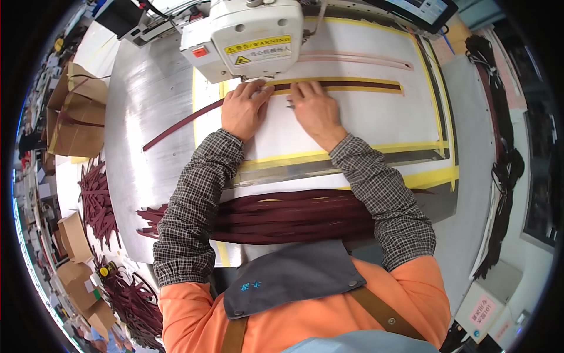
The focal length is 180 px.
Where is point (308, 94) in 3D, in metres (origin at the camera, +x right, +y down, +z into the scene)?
(0.040, -0.182, 0.334)

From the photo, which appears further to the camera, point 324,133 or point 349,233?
point 349,233

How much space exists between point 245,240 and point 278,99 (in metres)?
0.33

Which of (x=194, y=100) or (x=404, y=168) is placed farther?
(x=404, y=168)

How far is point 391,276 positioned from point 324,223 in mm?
208

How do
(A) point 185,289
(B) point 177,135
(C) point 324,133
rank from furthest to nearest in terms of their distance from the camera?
(B) point 177,135 > (C) point 324,133 > (A) point 185,289

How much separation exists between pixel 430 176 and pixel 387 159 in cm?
16.6

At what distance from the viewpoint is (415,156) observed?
0.42 metres

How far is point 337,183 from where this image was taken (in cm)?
41.2

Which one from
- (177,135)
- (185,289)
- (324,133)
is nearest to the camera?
(185,289)

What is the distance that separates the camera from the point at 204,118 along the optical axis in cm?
38.3

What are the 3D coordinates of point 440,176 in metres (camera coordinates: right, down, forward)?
(0.481, -0.025, 0.417)

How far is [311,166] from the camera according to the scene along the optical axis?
0.42 meters

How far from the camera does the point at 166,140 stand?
0.39 meters

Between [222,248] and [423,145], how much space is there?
63.6 centimetres

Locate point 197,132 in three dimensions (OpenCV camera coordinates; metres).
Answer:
(-0.221, -0.127, 0.386)

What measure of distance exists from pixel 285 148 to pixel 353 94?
0.725ft

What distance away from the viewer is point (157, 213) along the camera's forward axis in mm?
380

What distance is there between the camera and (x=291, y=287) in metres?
0.25

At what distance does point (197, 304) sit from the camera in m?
0.21

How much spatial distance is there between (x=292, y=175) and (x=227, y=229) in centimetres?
19.6

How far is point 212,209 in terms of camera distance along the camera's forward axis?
0.34m

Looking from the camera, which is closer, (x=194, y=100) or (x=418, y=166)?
(x=194, y=100)
